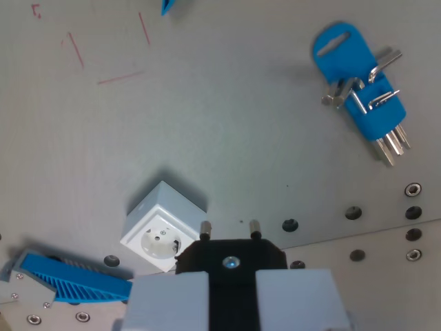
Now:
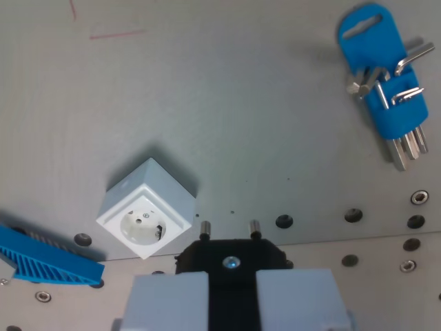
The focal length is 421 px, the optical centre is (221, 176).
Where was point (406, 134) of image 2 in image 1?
[387, 134]
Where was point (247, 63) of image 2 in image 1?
[236, 88]
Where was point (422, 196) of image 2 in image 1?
[415, 188]
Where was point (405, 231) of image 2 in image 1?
[405, 222]
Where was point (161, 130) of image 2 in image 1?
[168, 155]
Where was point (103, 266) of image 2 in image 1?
[131, 283]
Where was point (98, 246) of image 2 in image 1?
[125, 265]
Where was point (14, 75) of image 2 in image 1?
[37, 123]
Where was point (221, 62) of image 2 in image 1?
[213, 90]
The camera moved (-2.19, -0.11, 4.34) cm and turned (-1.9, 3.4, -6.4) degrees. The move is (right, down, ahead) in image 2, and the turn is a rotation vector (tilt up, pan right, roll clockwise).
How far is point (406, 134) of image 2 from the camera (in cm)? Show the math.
In image 1: (387, 134)
Lens distortion: small
With the camera's turn undone = (387, 134) rotated by (1.9, -3.4, 6.4) degrees = (364, 138)
Shift in x = 364 - 406 = -42 px
Pixels from centre = 364 - 221 = 143 px
Depth = (focal length * move right - pixels from centre * move ahead) / shift = (421 * (-2.19) - 143 * 4.34) / (-42) = (-921.99 - 620.62) / (-42) = -1542.61 / (-42) = 36.7 cm
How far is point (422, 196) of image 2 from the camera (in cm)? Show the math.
In image 1: (415, 188)
Lens distortion: small
With the camera's turn undone = (415, 188) rotated by (1.9, -3.4, 6.4) degrees = (384, 194)
Shift in x = 384 - 422 = -38 px
Pixels from centre = 384 - 221 = 163 px
Depth = (focal length * move right - pixels from centre * move ahead) / shift = (421 * (-2.19) - 163 * 4.34) / (-38) = (-921.99 - 707.42) / (-38) = -1629.41 / (-38) = 42.9 cm
